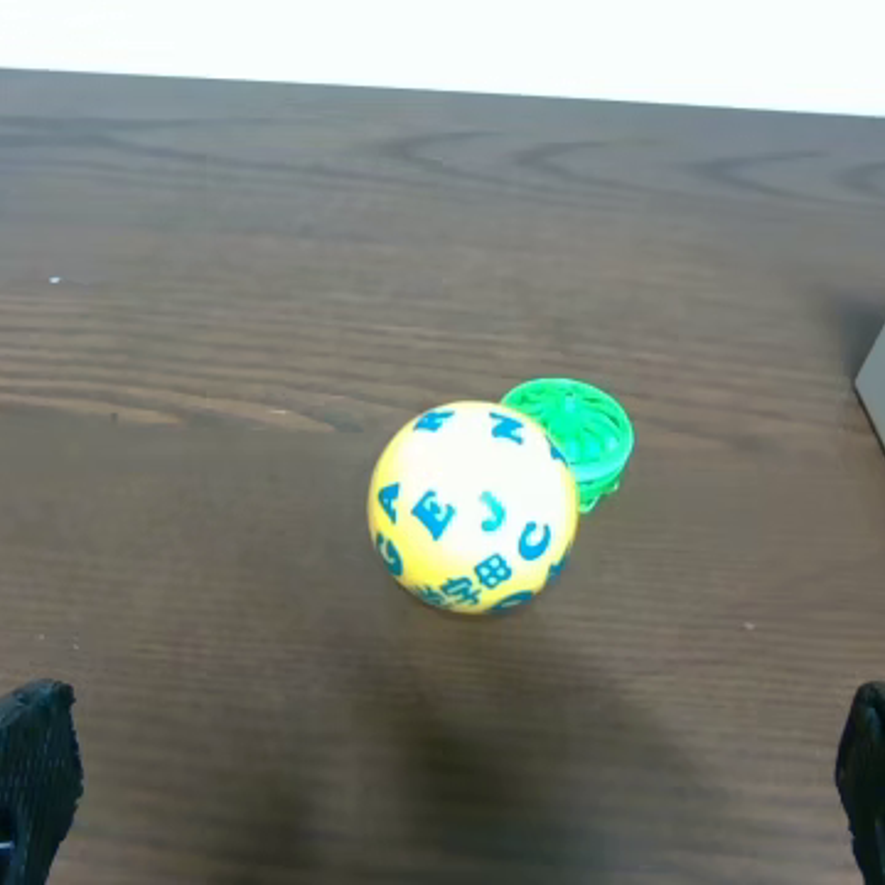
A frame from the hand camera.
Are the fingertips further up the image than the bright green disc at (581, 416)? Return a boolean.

False

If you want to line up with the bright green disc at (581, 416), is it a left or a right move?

Right

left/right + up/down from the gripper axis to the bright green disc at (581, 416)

4.8 cm to the right / 4.6 cm down

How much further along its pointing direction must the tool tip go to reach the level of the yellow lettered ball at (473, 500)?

About 12.2 cm

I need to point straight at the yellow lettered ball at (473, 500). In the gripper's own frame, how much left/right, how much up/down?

0.7 cm to the right / 4.0 cm down

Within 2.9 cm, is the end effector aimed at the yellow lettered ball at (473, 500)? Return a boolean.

False

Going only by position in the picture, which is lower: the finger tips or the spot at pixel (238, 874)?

The spot at pixel (238, 874)

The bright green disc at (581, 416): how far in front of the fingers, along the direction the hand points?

About 19.4 cm

